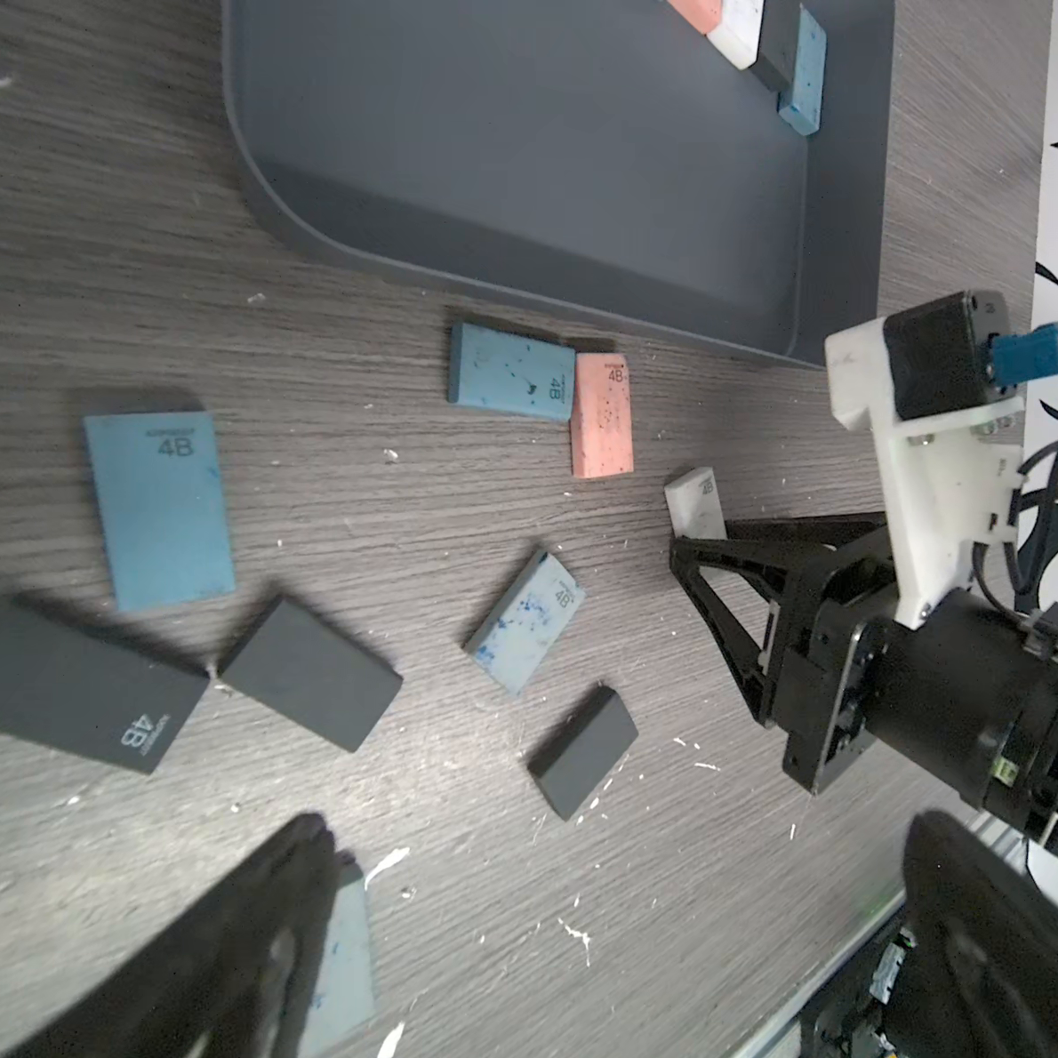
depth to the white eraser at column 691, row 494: 0.271 meters
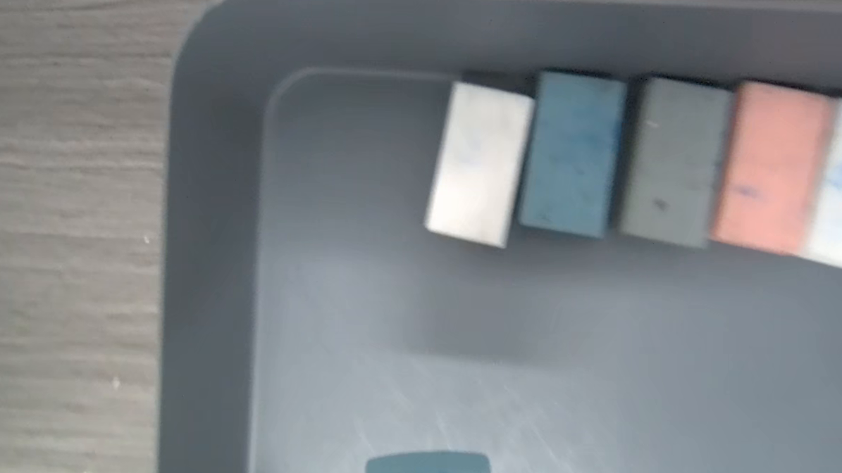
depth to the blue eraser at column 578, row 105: 0.143 meters
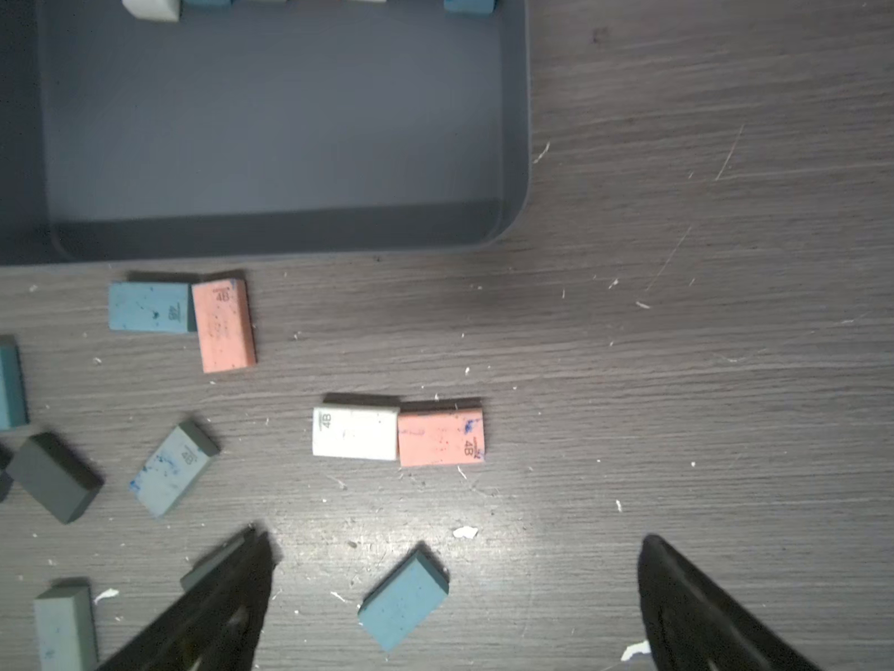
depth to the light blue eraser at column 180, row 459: 0.205 meters
